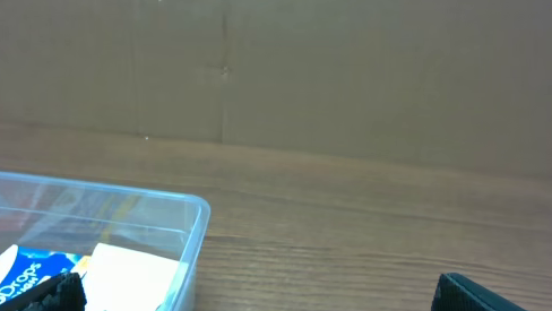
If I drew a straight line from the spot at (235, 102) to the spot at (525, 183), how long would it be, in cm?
The distance is about 47.9 cm.
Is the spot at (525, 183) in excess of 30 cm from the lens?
yes
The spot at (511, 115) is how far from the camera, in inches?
Close to 23.3 in.
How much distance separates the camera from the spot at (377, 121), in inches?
That's 23.8 in.
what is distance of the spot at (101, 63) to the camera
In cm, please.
Roughly 58.1 cm from the viewpoint.
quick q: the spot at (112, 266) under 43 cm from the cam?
yes
